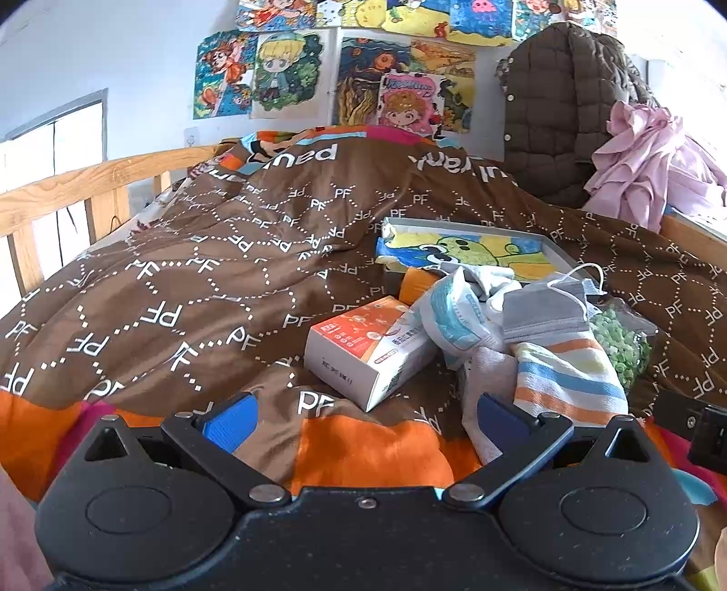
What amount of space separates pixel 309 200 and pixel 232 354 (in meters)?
0.447

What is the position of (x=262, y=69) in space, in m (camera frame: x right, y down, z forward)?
(-0.401, -0.928, 1.001)

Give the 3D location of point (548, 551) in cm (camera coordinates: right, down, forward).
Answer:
(3.0, 4.0, 4.0)

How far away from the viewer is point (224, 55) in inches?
37.39

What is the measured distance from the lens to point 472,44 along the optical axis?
966 millimetres

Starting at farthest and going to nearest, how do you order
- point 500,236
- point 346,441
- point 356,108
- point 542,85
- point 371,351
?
point 356,108, point 542,85, point 500,236, point 371,351, point 346,441

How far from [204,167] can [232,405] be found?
888 mm

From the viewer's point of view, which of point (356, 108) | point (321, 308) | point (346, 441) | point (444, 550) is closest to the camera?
point (444, 550)

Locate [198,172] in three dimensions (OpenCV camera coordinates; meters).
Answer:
(-0.434, -0.362, 0.741)

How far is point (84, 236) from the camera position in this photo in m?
0.424

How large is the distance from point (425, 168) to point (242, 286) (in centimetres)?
58.5

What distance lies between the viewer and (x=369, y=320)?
328mm

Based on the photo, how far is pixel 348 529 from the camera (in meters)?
0.052

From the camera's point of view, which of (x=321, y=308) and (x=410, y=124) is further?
(x=410, y=124)

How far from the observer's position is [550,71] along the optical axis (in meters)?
0.711

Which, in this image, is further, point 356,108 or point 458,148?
point 356,108

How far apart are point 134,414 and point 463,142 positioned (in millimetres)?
1348

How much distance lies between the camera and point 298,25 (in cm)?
92.0

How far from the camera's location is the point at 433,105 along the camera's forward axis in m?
1.101

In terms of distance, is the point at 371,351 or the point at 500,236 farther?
the point at 500,236

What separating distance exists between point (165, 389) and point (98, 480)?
19.9cm

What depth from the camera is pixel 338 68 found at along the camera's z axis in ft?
3.353

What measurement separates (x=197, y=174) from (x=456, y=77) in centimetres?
100.5
